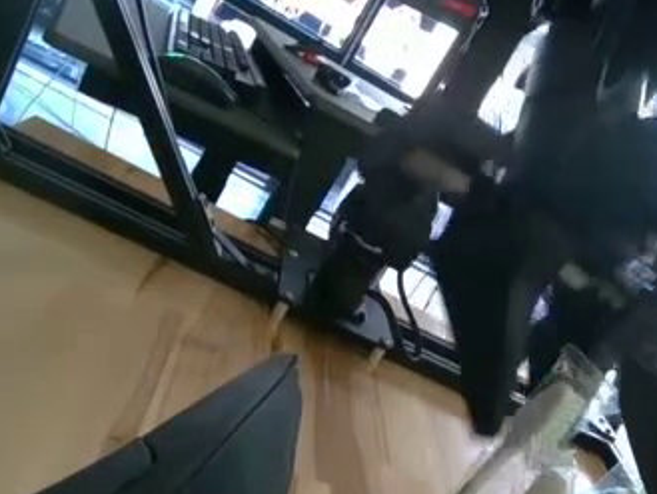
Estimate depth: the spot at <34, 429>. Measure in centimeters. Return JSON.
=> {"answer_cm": 36.6}
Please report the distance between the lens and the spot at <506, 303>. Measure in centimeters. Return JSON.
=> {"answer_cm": 22.8}
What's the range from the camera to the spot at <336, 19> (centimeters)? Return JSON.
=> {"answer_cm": 316.8}
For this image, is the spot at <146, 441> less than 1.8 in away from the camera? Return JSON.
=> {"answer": false}
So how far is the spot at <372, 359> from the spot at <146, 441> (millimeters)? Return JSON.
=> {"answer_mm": 567}
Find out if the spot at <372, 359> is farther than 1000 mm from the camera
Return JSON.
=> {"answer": false}
